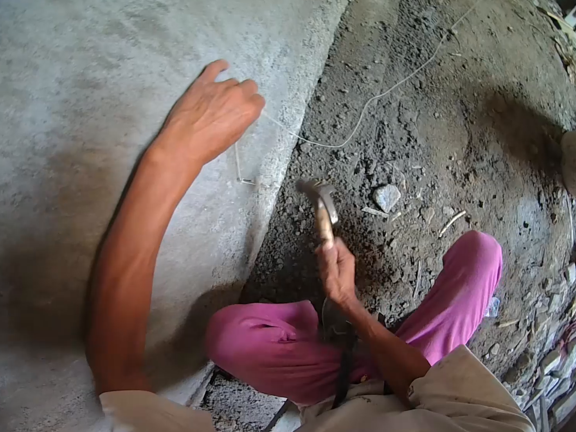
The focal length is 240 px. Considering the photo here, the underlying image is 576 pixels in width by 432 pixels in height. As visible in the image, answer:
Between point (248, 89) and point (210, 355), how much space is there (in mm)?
386

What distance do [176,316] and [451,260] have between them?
52.7cm

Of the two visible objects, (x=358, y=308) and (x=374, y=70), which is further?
(x=374, y=70)

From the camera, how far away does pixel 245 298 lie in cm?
75.4

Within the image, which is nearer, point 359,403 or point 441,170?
point 359,403

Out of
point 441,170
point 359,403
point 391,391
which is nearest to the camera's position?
point 359,403

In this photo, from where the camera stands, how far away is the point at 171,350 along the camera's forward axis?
0.368 meters

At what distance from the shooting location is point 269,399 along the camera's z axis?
0.708 meters

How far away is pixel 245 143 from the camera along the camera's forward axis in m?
0.390

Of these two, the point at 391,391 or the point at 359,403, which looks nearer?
the point at 359,403

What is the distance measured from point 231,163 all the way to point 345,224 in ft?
1.356

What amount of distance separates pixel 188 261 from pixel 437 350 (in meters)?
0.483

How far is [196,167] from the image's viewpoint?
0.681 feet

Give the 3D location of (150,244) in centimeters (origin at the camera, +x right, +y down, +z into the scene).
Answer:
(-12.0, 2.5, 18.4)

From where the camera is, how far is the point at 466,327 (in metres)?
0.331

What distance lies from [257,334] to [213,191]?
0.764 ft

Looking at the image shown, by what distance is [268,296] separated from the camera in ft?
2.386

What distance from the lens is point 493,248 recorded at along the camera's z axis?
1.049ft

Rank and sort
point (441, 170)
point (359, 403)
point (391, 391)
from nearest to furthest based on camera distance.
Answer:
1. point (359, 403)
2. point (391, 391)
3. point (441, 170)

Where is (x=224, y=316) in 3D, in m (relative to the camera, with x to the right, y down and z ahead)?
(-0.102, 0.162, 0.355)

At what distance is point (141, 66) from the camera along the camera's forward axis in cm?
15.3

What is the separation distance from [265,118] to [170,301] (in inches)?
14.04

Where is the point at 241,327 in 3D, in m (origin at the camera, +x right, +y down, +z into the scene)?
(-0.072, 0.172, 0.338)
